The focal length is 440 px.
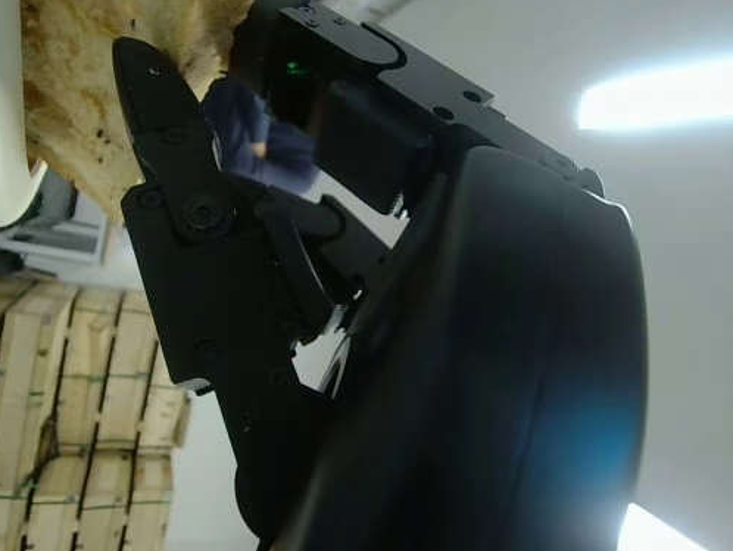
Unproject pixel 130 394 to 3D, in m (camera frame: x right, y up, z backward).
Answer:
(-1.735, -0.871, -3.193)

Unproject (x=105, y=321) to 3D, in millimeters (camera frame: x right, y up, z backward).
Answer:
(-1842, -329, -3025)

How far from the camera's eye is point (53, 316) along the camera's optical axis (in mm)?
2766

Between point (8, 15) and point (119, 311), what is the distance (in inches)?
134.97

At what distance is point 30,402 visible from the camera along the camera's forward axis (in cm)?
277.6

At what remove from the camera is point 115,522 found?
3.04m

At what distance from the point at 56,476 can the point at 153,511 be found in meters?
0.70

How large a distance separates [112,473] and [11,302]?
1.38m

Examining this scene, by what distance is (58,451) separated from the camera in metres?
3.04

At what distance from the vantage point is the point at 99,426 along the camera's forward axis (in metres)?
3.13

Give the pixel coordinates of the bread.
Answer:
(111, 18)

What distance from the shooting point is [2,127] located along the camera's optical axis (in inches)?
4.46

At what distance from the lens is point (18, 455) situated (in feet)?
9.16

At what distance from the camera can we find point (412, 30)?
2926mm
